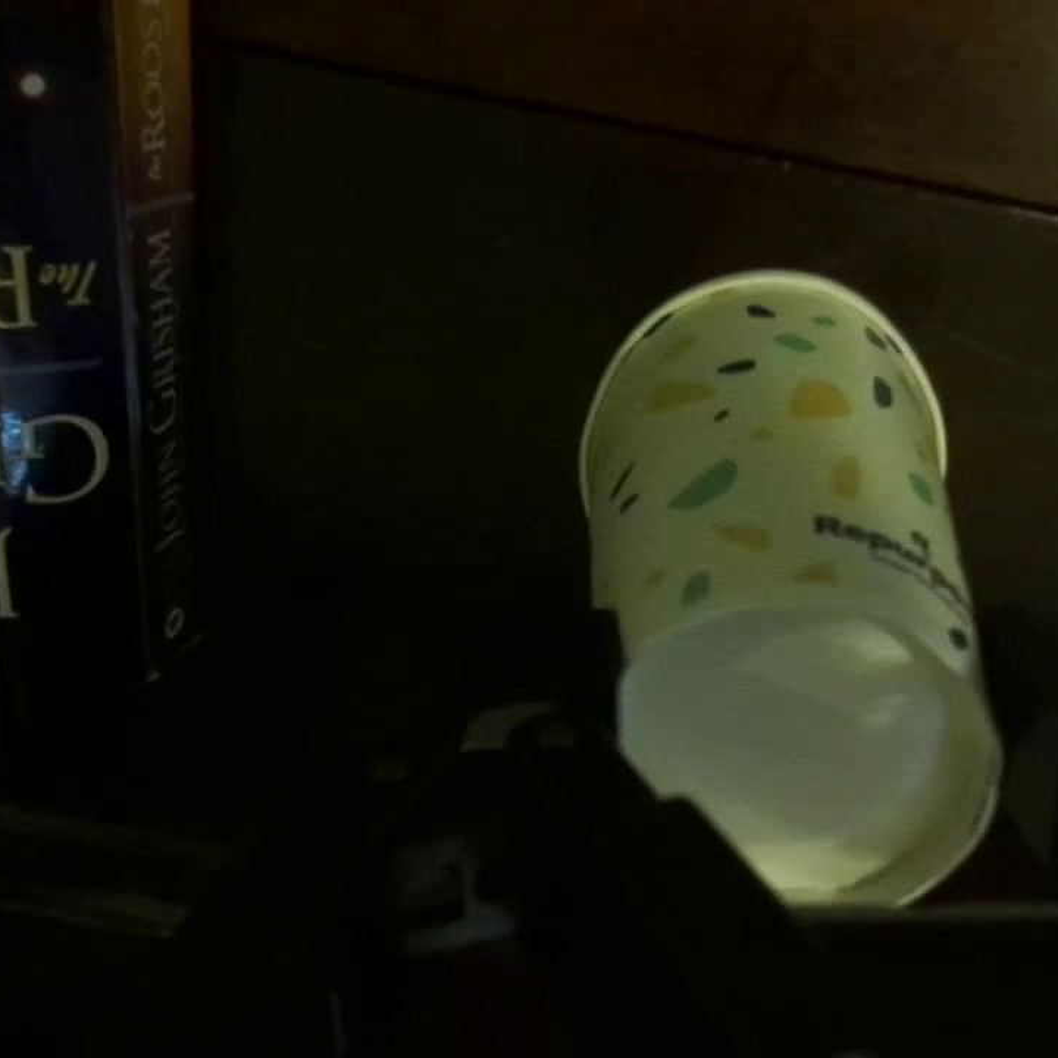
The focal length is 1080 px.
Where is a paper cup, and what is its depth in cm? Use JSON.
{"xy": [776, 570], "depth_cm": 15.1}
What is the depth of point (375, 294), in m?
0.249
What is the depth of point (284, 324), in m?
0.254
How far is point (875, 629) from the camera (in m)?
0.147
